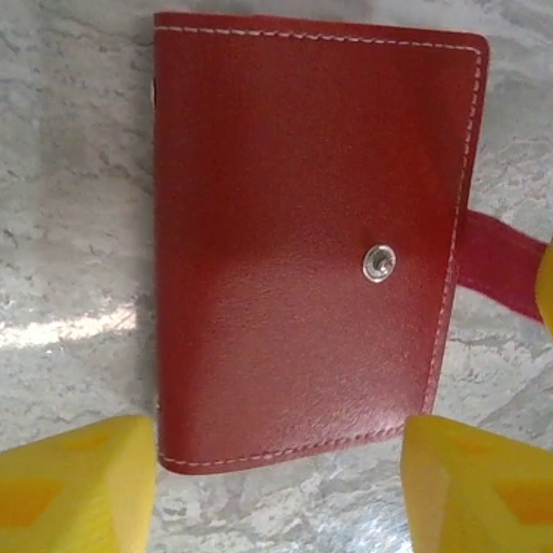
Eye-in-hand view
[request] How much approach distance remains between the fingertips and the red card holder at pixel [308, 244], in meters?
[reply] Close to 0.046 meters.
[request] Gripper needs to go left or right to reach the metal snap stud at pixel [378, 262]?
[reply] Pretty sure it's right.
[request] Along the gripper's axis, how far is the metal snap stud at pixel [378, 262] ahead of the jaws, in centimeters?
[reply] Still 5.1 centimeters.
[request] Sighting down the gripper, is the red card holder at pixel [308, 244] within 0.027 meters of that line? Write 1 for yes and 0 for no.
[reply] 1
